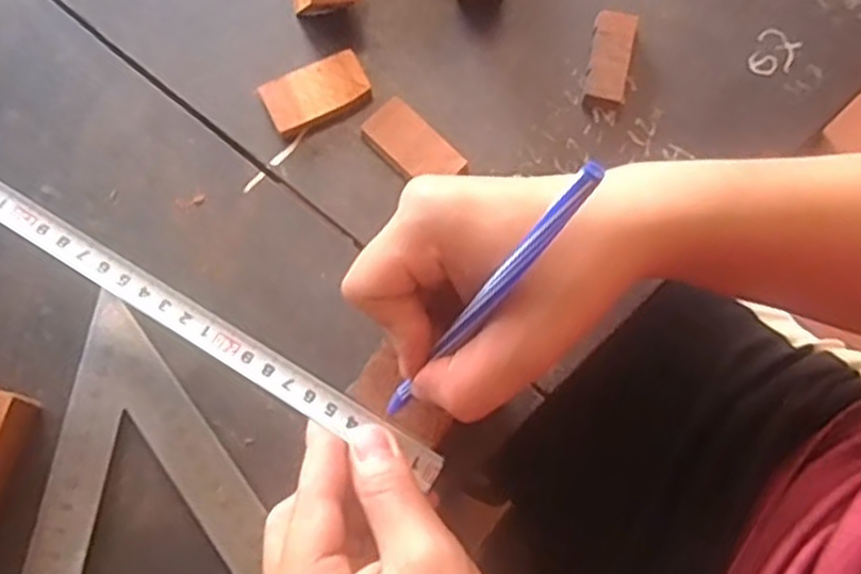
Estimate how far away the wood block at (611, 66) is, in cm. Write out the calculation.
Opposite edges: (619, 11), (602, 108)
Actual size ≈ 5.3 cm
Size in pixels = √((619 − 602)² + (108 − 11)²) = 98 px
Focal length ≈ 840 px
Depth = focal length × actual size / size in pixels = 840 × 5.3 / 98 = 45.4 cm
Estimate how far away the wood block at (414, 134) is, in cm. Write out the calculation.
Opposite edges: (386, 101), (462, 173)
Actual size ≈ 5.5 cm
Size in pixels = √((462 − 386)² + (173 − 101)²) = 105 px
Depth = focal length × actual size / size in pixels = 840 × 5.5 / 105 = 44.0 cm
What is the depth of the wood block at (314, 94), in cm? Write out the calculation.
Opposite edges: (267, 116), (364, 70)
Actual size ≈ 5.7 cm
Size in pixels = √((364 − 267)² + (116 − 70)²) = 107 px
Depth = focal length × actual size / size in pixels = 840 × 5.7 / 107 = 44.7 cm
